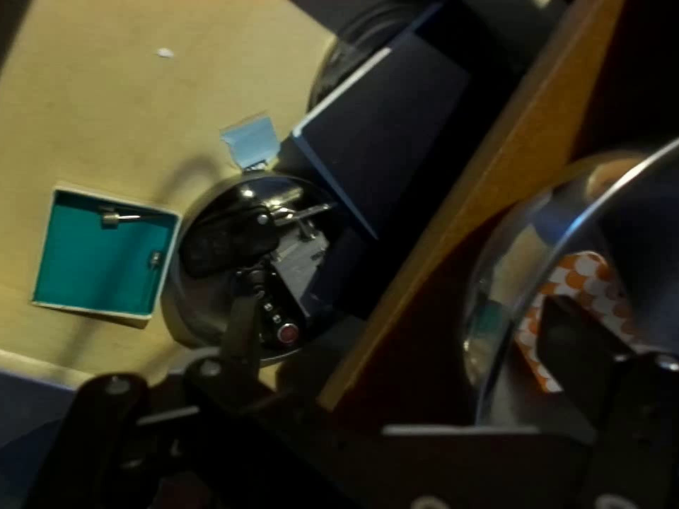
How far are the teal box at 100,259 and the smaller metal bowl at 186,314 from each other? Reply in plain English.
Answer:
About 0.067 metres, straight-line.
How far are point 119,305 and the black book at 384,135 from each other? Reply in plain English.
Answer:
About 0.196 metres, straight-line.
How far are point 245,102 and point 245,143 from each other? Reply in plain English.
Answer:
About 0.024 metres, straight-line.
How far are point 71,55 and point 566,331 from each other? Reply in plain English.
Answer:
About 0.269 metres, straight-line.
How far are point 324,105 and point 126,179 from each other? Reply in plain English.
Answer:
About 0.125 metres, straight-line.
Estimate how far from the lens the teal box at 100,259 is. Reply in plain English.
Answer:
It's roughly 0.304 metres from the lens.
Depth reading at the smaller metal bowl at 186,314? Reply in plain English.
Answer:
It's roughly 0.340 metres from the lens.
